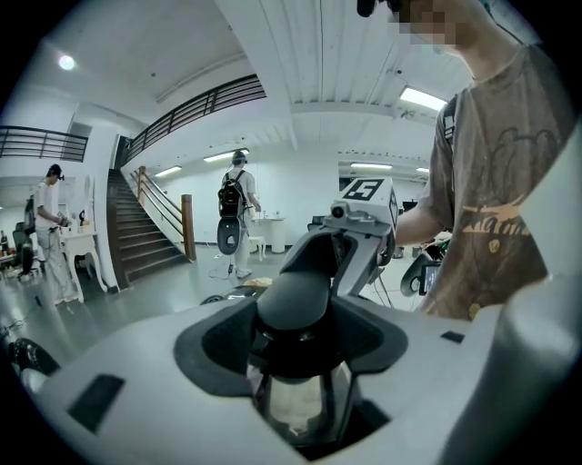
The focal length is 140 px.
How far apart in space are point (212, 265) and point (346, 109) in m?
3.402

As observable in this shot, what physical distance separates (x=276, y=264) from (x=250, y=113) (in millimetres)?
2697

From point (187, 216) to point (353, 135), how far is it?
3.859m

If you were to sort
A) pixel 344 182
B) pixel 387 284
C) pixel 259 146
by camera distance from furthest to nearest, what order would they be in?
pixel 344 182
pixel 259 146
pixel 387 284

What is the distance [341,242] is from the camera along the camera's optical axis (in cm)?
18.1

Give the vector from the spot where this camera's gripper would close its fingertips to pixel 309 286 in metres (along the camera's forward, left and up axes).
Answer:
(0.006, -0.008, 0.003)

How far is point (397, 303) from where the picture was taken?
133.1 centimetres

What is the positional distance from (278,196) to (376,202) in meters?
3.220

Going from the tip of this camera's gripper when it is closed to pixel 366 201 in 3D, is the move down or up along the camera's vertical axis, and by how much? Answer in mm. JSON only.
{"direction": "up", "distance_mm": 92}

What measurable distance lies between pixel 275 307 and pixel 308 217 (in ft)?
10.396

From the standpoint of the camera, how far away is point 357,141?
9.103ft

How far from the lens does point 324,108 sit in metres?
1.653

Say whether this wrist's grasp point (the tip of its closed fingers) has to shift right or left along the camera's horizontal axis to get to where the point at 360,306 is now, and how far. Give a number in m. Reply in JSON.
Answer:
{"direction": "right", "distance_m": 0.033}

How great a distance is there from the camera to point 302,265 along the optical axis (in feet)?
0.560

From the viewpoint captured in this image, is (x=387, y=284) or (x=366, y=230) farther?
(x=387, y=284)

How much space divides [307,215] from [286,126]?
76.55 inches

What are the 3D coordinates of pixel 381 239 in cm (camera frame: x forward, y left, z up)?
(14.1, -10.4, -1.0)

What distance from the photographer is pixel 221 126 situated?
82.23 inches

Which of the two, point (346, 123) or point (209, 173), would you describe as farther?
point (209, 173)

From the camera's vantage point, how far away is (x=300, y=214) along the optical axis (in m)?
3.230

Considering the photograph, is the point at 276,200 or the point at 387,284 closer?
the point at 387,284

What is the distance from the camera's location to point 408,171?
12.288 ft

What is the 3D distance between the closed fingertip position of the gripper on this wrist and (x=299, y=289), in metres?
0.004

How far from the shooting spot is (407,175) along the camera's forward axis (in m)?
4.012

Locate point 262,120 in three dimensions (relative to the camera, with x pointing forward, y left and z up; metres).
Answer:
(1.954, 0.503, 1.903)

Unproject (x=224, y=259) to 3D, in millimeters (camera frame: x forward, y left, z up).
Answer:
(2539, 1346, -580)

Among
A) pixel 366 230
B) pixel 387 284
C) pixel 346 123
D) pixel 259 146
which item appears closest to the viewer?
pixel 366 230
